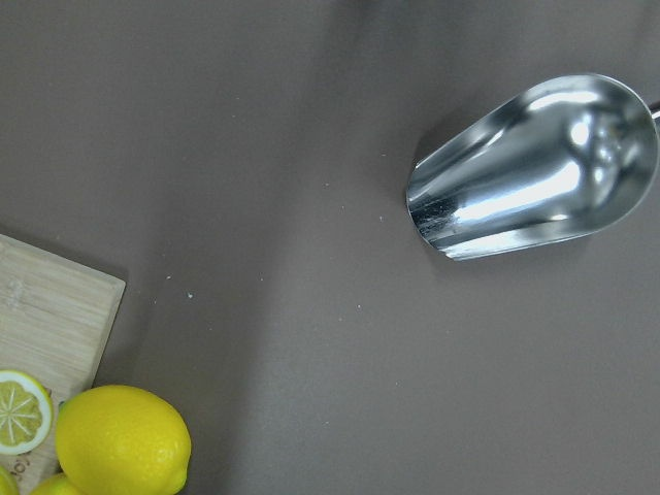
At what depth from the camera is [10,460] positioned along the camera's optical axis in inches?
12.76

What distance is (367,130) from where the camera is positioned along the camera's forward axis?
32.4 centimetres

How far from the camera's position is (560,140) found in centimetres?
29.8

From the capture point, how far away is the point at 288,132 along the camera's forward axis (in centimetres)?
32.4

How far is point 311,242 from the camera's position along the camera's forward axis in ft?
1.084

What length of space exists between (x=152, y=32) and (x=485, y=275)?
280 millimetres

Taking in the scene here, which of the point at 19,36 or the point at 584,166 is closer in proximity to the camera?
the point at 584,166

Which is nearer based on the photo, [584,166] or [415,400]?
[584,166]

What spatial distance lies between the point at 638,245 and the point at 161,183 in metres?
0.333

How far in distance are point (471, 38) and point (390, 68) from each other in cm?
5.8

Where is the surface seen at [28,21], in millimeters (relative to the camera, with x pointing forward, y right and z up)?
(318, -204, 151)

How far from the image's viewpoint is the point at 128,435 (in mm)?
290

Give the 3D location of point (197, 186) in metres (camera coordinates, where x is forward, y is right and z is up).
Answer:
(0.328, -0.092, 0.041)

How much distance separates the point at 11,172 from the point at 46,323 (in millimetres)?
107

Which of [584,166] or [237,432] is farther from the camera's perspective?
[237,432]

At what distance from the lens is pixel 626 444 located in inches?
13.43

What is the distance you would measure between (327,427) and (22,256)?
0.239m

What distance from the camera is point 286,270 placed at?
0.332 metres

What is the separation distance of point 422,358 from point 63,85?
1.016 feet

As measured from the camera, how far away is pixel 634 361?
33.6 centimetres

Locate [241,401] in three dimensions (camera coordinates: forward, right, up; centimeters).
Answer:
(34.0, -6.4, -11.1)
